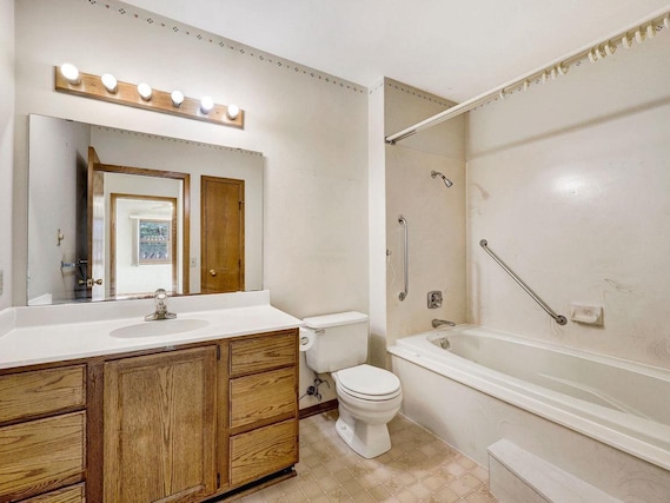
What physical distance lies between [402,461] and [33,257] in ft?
7.22

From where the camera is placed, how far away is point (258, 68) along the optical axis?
2.00m

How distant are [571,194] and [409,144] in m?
1.17

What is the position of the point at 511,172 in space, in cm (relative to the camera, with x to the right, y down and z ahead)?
(141, -63, 247)

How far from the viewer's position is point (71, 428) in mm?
1073

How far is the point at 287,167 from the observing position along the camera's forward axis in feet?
6.90

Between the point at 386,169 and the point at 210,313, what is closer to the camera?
the point at 210,313

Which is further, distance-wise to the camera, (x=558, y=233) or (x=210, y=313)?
(x=558, y=233)

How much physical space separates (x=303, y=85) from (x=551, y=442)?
8.33ft

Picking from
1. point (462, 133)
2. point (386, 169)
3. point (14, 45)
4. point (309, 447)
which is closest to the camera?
point (14, 45)

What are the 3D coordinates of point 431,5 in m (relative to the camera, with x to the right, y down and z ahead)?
(0.52, -1.34, 1.66)

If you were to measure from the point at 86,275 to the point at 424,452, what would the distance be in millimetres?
2146

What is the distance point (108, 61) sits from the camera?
156cm

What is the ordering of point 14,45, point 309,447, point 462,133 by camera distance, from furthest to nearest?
1. point 462,133
2. point 309,447
3. point 14,45

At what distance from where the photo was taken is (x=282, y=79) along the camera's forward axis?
2091 mm

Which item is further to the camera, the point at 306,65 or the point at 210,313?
the point at 306,65

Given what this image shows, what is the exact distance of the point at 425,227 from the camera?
252cm

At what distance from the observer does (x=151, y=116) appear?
167 cm

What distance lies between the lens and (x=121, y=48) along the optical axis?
1595mm

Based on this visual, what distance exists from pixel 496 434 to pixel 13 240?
2.59 m

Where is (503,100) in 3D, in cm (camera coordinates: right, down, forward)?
(137, -123, 253)

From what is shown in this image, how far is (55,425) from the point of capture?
1.05 m

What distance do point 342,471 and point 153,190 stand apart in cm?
190
